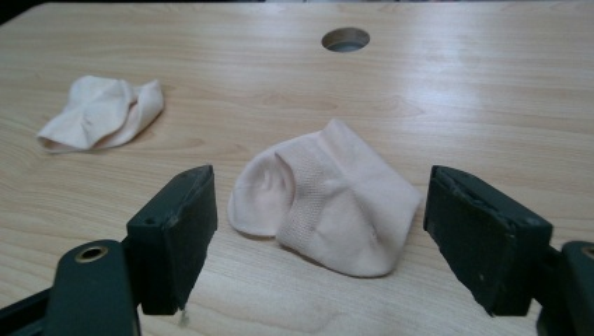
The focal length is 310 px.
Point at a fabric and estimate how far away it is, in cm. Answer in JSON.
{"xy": [112, 108], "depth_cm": 26.5}
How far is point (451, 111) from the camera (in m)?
0.23
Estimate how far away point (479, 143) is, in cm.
20.8
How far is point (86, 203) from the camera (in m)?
0.22
